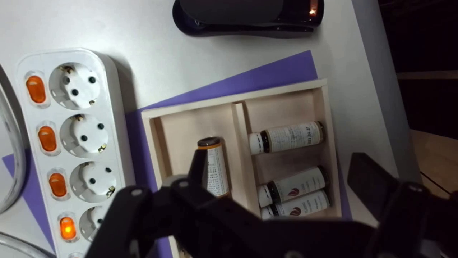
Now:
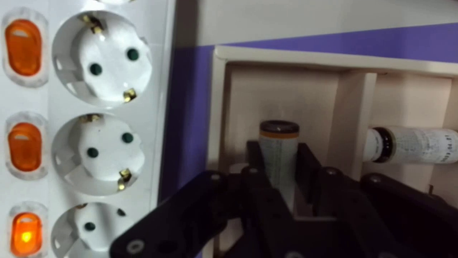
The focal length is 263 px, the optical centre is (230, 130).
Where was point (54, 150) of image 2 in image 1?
[71, 184]
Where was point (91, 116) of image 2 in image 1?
[86, 162]
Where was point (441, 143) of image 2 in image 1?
[303, 132]
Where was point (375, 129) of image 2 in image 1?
[260, 132]
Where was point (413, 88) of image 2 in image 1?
[285, 100]
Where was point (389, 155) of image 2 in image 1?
[269, 148]
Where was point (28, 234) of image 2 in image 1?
[68, 228]
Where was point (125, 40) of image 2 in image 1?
[95, 120]
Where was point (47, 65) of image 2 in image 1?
[59, 143]
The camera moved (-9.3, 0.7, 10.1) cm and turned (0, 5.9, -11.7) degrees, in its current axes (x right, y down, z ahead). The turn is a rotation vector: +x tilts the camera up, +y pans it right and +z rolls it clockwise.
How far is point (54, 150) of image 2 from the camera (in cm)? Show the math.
Match in image 1: (71, 184)
Lens distortion: small
With the camera's turn undone = (71, 184) rotated by (0, -5.9, 11.7) degrees = (23, 149)
Shift in x = 23 - 54 = -31 px
Pixels from centre = 23 - 230 = -207 px
Depth = (focal length * move right - pixels from centre * move ahead) / shift = (263 * (-9.3) - (-207) * 10.1) / (-31) = (-2445.9 - (-2090.7)) / (-31) = -355.2 / (-31) = 11.5 cm
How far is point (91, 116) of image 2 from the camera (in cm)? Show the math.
Match in image 1: (86, 162)
Lens distortion: small
With the camera's turn undone = (86, 162) rotated by (0, -5.9, 11.7) degrees = (45, 129)
Shift in x = 45 - 91 = -46 px
Pixels from centre = 45 - 230 = -185 px
Depth = (focal length * move right - pixels from centre * move ahead) / shift = (263 * (-9.3) - (-185) * 10.1) / (-46) = (-2445.9 - (-1868.5)) / (-46) = -577.4 / (-46) = 12.6 cm
